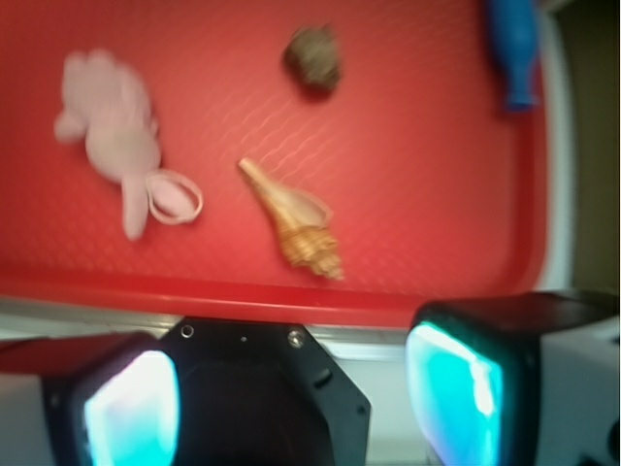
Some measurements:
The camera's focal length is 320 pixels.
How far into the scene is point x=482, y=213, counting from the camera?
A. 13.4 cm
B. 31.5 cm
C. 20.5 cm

C. 20.5 cm

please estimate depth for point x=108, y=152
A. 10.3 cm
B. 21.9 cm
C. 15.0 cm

C. 15.0 cm

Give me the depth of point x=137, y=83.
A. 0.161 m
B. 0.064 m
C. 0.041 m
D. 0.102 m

A. 0.161 m

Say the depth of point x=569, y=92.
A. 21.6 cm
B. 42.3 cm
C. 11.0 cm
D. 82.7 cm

A. 21.6 cm

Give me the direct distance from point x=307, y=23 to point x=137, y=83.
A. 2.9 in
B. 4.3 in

B. 4.3 in

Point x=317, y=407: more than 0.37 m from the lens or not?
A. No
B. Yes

A. No

